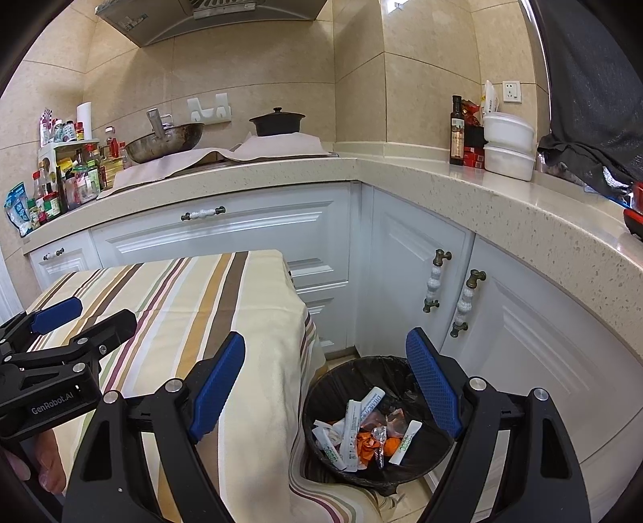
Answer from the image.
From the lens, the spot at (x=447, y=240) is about 36 cm away.
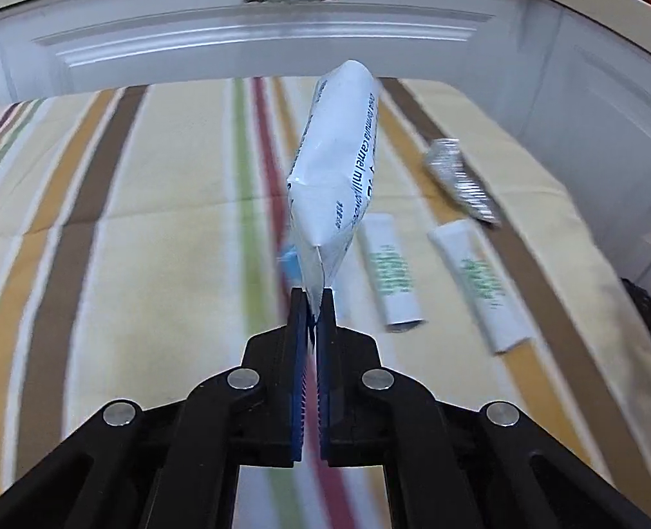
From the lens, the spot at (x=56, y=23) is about 33 cm away.
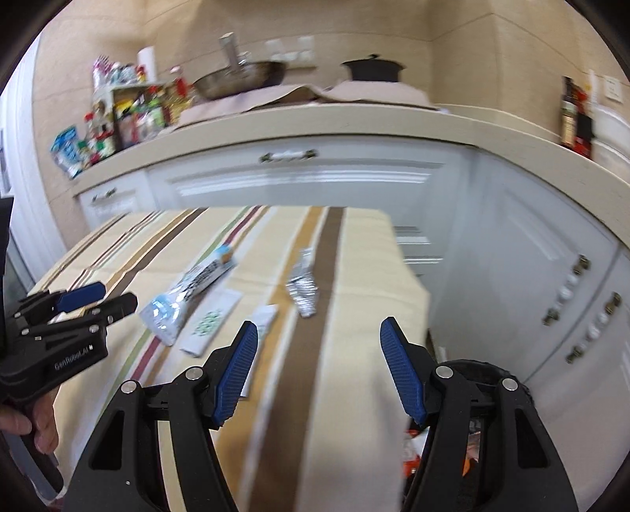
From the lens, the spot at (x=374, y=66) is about 52 cm away.
